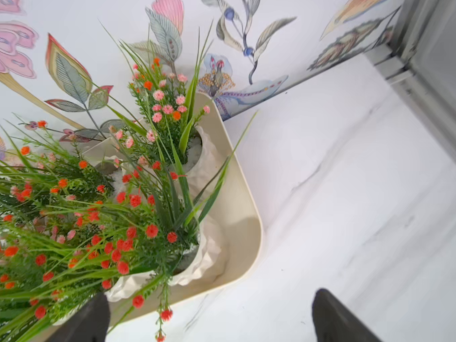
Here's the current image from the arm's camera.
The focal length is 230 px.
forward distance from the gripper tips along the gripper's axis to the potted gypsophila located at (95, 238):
11.5 cm
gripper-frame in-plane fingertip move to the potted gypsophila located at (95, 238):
11.4 cm left and 6.0 cm down
